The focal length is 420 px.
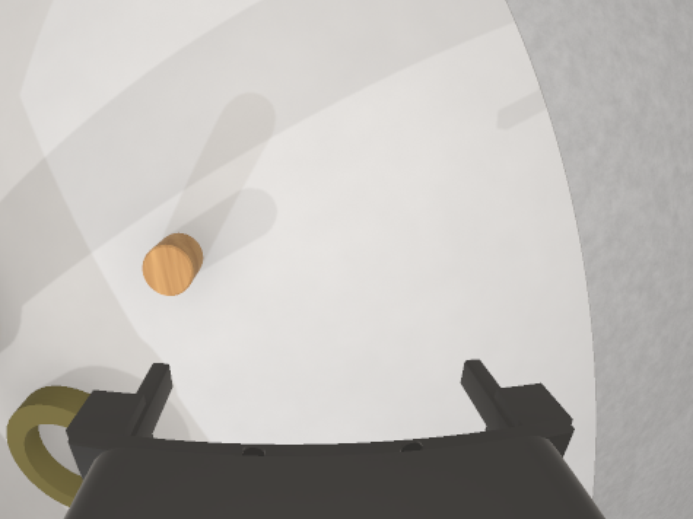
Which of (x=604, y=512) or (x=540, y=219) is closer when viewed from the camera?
(x=540, y=219)

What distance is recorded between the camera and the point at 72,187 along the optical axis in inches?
7.69

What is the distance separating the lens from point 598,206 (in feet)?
4.27

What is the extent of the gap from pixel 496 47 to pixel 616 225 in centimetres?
145.5

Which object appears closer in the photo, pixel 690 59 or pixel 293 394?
pixel 293 394

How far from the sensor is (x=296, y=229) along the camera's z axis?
0.22 metres

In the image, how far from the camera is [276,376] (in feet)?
0.80

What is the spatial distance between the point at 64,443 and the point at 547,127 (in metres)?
0.40

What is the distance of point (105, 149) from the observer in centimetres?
19.3

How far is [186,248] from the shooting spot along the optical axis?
0.637 feet

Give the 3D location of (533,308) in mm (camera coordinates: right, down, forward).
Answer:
(123, 32, 256)

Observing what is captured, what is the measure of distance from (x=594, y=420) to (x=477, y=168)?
0.25 m

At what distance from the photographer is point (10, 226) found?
7.65 inches

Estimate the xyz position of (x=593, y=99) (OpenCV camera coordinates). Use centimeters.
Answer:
(85.2, -53.4, 119.1)

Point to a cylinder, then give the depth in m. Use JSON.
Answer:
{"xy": [172, 264], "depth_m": 0.189}

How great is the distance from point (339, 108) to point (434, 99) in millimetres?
52

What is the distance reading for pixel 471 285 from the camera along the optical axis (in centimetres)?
24.5
